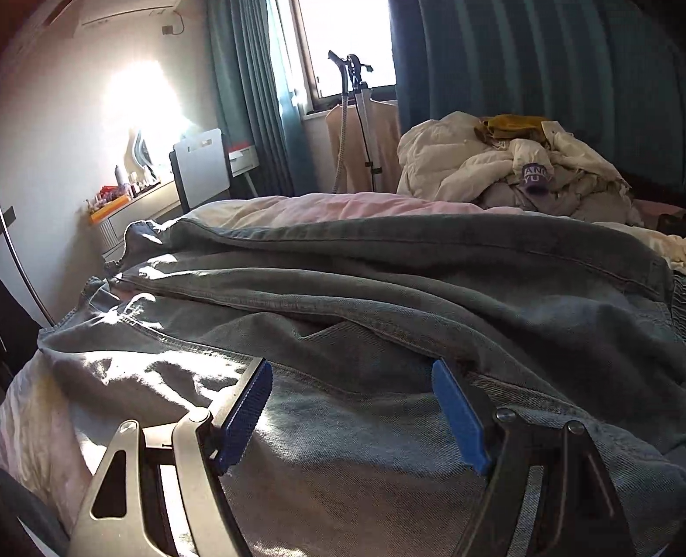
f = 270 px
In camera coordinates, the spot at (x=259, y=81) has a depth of 128.8 centimeters.
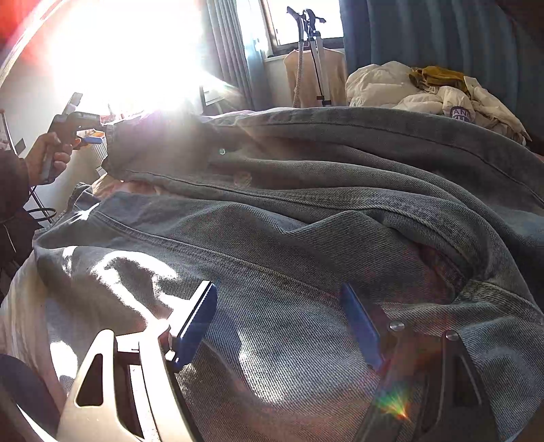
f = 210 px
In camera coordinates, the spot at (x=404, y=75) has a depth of 62.6 centimeters.
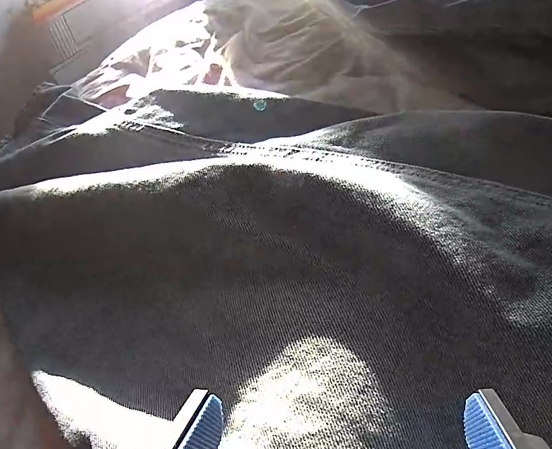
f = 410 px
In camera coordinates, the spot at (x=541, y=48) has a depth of 19.9 centimeters.
